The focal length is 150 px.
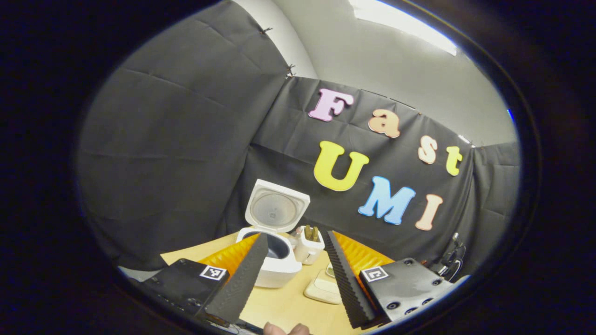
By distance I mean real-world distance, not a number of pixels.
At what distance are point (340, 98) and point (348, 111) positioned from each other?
16.1 centimetres

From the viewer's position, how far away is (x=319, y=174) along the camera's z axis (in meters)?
1.013

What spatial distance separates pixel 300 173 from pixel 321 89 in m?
0.853

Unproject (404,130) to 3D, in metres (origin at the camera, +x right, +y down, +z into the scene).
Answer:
(0.798, -0.339, 0.872)

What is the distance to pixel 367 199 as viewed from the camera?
92.3 cm

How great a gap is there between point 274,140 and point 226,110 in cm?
45.8

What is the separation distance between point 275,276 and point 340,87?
149.0cm

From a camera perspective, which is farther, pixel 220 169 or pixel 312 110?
pixel 312 110

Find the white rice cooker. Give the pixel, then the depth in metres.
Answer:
[274,260], 0.431 metres

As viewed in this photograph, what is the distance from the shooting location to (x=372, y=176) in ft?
3.030

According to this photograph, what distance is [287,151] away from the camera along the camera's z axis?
1.088 m

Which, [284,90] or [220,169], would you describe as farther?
[284,90]

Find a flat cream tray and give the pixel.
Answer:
[321,288]

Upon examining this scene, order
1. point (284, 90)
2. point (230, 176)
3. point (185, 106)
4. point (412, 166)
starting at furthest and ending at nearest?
point (284, 90)
point (230, 176)
point (412, 166)
point (185, 106)

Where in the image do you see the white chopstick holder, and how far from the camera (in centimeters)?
(309, 244), 66.3 centimeters

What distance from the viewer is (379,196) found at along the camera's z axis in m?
0.898

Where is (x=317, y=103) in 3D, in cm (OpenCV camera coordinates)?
(15.5, -61.9, 109.7)

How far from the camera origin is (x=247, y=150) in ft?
3.722

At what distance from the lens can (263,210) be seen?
2.114ft

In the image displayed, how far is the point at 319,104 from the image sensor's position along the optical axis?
1.095 meters
